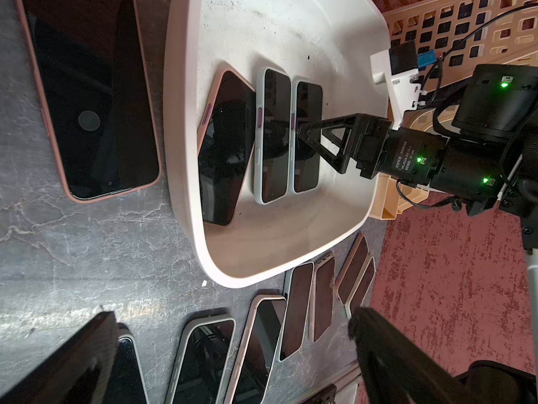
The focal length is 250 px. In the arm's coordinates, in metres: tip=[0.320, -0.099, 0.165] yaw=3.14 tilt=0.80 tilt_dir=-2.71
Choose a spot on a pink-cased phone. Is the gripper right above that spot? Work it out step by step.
Pink-cased phone: at (28, 37)
Spot straight below the gripper: (110, 222)
Gap right in the image ≈ -0.039 m
Gap up in the image ≈ 0.122 m
Image right, in the arm's axes = (cos(yaw), sin(yaw)) = (cos(3.14), sin(3.14)) = (-1.000, 0.002)
Image up, in the arm's axes = (-sin(yaw), cos(yaw)) = (-0.002, -1.000)
Move = gap right × image right + gap up × image up = -0.039 × (-1.000, 0.002) + 0.122 × (-0.002, -1.000) = (0.039, -0.122) m
New position = tip + move = (0.320, -0.099) + (0.039, -0.122) = (0.359, -0.221) m
Distance to move = √(0.039² + (-0.122)²) = 0.128 m
Lined up (within 0.02 m)? 0.128 ≥ 0.02, so no
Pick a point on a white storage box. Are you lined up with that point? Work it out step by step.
White storage box: at (291, 17)
Spot straight below the gripper: (110, 222)
Gap right in the image ≈ 0.221 m
Gap up in the image ≈ 0.201 m
Image right, in the arm's axes = (cos(yaw), sin(yaw)) = (cos(3.14), sin(3.14)) = (-1.000, 0.002)
Image up, in the arm's axes = (-sin(yaw), cos(yaw)) = (-0.002, -1.000)
Move = gap right × image right + gap up × image up = 0.221 × (-1.000, 0.002) + 0.201 × (-0.002, -1.000) = (-0.221, -0.201) m
New position = tip + move = (0.320, -0.099) + (-0.221, -0.201) = (0.099, -0.300) m
Distance to move = √((-0.221)² + (-0.201)²) = 0.299 m
Lined up (within 0.02 m)? 0.299 ≥ 0.02, so no
